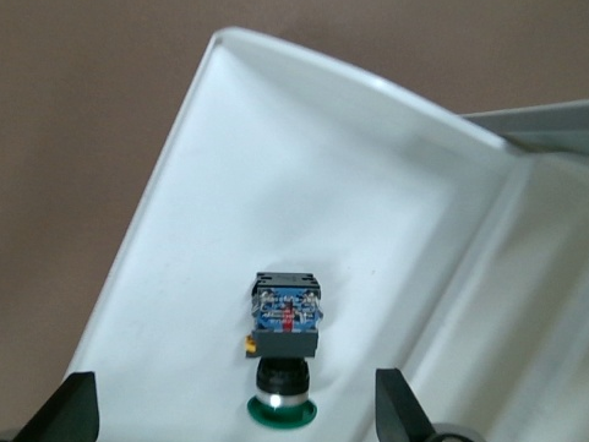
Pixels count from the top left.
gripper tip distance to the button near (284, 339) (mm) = 83
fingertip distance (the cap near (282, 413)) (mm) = 111
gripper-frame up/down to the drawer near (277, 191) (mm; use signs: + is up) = +56
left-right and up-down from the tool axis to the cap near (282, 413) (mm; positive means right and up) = +20, -65
